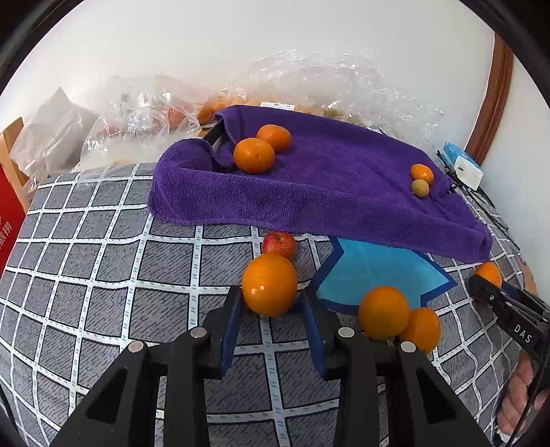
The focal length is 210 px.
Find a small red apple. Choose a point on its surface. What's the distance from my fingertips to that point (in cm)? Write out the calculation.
Where the fingertips would meet: at (271, 294), depth ≈ 13.1 cm
Small red apple: at (279, 243), depth ≈ 13.3 cm
Ahead = object depth − fingertip depth = 13.3 − 13.1 = 0.2 cm
Right of the fingertips ≈ 0.5 cm
Down from the fingertips ≈ -3.2 cm
Straight-line distance = √(ahead² + right² + down²) = √(0.2² + 0.5² + (-3.2)²) = 3.2 cm
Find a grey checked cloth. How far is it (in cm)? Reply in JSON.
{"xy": [102, 261], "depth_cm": 12.3}
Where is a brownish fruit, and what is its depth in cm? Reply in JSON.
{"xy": [420, 188], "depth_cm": 21.7}
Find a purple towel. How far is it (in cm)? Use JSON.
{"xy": [343, 179], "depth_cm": 21.7}
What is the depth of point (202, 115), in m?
0.29
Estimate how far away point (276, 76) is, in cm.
29.3
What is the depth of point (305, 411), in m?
0.08
